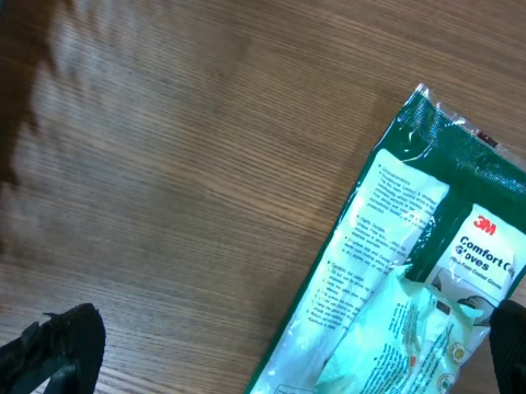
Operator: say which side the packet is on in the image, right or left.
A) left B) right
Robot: B
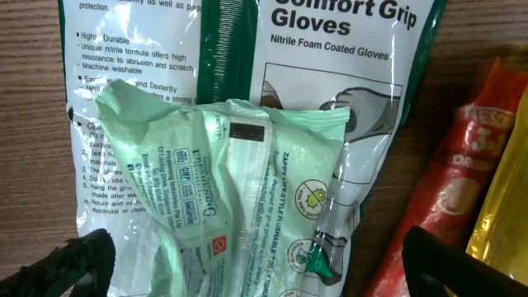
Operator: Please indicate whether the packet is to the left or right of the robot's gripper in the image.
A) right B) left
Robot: A
